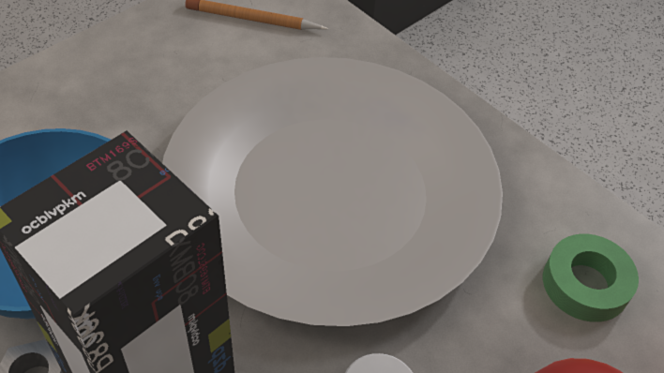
Prompt: Answer this for the image: the nut at column 21, row 365 closer to the camera than the plate at column 339, row 188?
Response: Yes

Prompt: Does the point at column 294, row 335 sit beyond the 100 cm mark from the camera?
Response: No

Prompt: From this vantage point, how far off is the point at column 77, row 40?
Response: 70.9 cm

Prompt: Give me the range from the camera to the point at column 648, row 221.
Response: 61.6 cm

Prompt: What's the range from the camera to the point at column 86, row 293?
Response: 30.7 cm

Prompt: If I'm looking through this camera, how far away is the point at column 366, row 111?
Response: 66.2 cm

